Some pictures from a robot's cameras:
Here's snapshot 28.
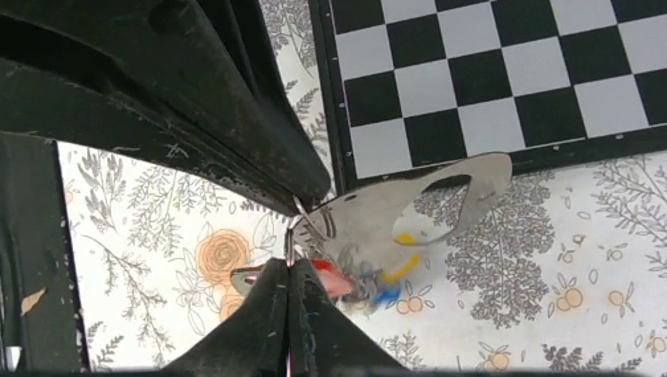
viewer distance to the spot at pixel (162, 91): 4 inches.
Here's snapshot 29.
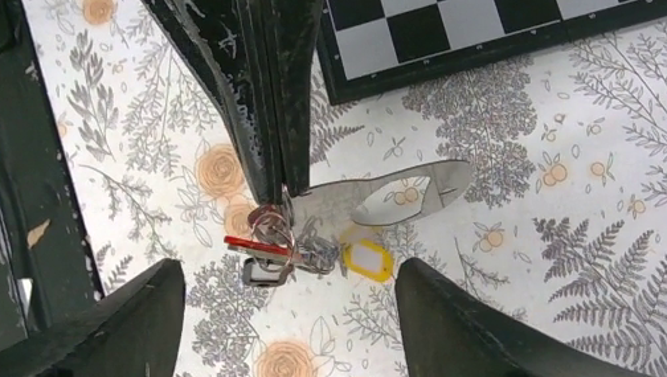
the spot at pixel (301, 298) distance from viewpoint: 15 inches.
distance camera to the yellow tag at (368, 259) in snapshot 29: 15 inches.
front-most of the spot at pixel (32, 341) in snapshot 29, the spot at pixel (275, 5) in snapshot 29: The spot at pixel (32, 341) in snapshot 29.
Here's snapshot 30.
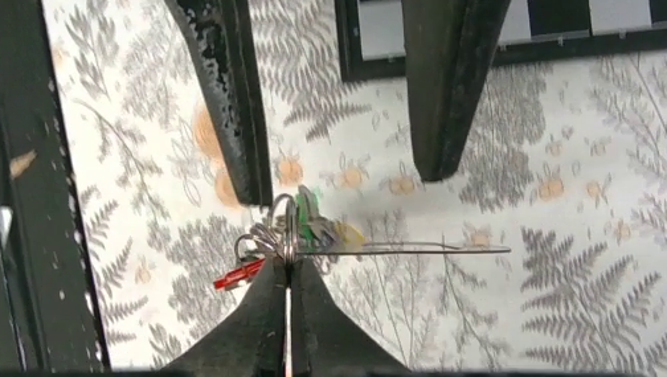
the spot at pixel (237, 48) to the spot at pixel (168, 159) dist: 13 inches.
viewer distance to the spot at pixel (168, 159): 16 inches.
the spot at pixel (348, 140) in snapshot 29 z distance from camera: 16 inches.
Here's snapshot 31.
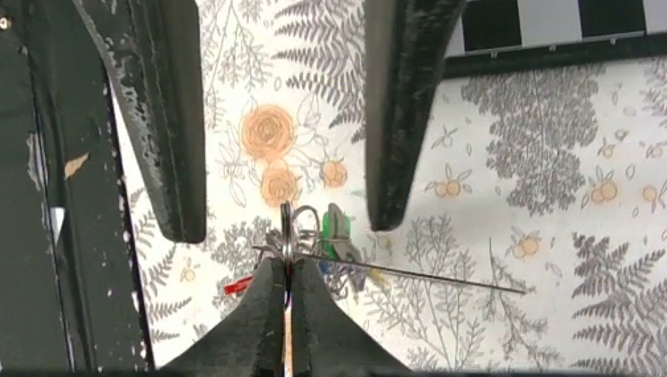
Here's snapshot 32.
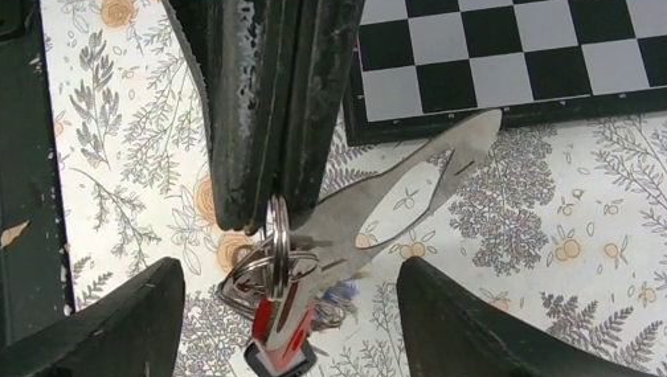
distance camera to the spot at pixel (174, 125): 16 inches.
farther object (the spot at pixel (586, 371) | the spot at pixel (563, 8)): The spot at pixel (563, 8).
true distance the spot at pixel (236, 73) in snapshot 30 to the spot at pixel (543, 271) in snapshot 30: 13 inches.
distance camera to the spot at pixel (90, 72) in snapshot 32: 17 inches.
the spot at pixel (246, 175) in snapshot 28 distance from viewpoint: 6 inches.
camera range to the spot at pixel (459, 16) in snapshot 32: 16 inches.
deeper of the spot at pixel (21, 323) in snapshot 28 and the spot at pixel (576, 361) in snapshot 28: The spot at pixel (21, 323) in snapshot 28.
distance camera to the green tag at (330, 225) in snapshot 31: 16 inches.
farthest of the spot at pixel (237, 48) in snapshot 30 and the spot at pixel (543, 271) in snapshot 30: The spot at pixel (543, 271) in snapshot 30.
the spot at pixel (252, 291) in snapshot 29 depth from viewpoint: 15 inches.
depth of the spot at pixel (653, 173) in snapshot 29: 15 inches.
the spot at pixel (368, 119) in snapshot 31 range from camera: 4 inches.
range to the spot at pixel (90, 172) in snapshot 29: 17 inches.
